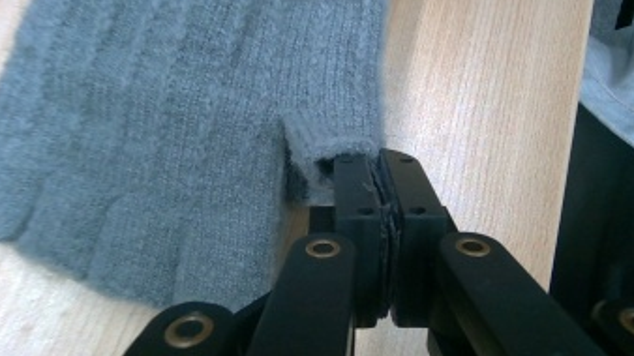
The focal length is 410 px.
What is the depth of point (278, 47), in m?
0.13
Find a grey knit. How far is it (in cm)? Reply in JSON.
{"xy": [188, 74], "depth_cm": 12.4}
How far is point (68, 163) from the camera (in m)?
0.12
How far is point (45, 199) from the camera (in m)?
0.11
